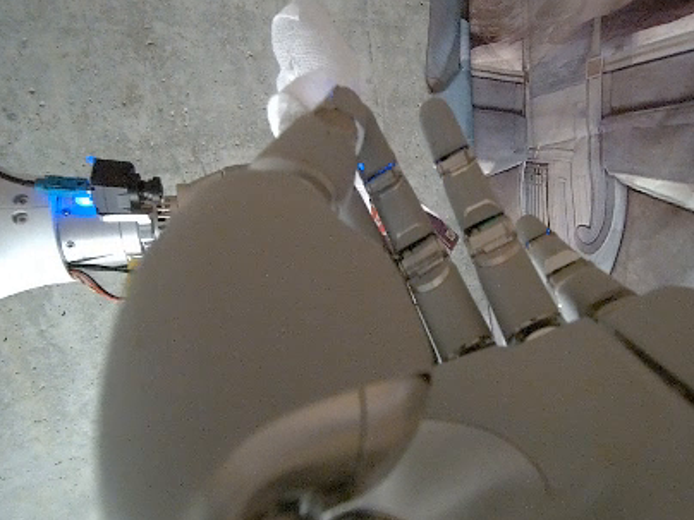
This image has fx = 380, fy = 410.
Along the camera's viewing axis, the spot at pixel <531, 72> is 63.6 centimeters out.
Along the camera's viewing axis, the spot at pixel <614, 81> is 46.6 centimeters out.
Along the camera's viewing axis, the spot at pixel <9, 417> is 75.4 centimeters out.
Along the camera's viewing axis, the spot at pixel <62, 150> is 67.4 centimeters out.
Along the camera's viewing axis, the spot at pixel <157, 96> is 68.9 centimeters out.
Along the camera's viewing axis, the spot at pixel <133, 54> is 66.5 centimeters out.
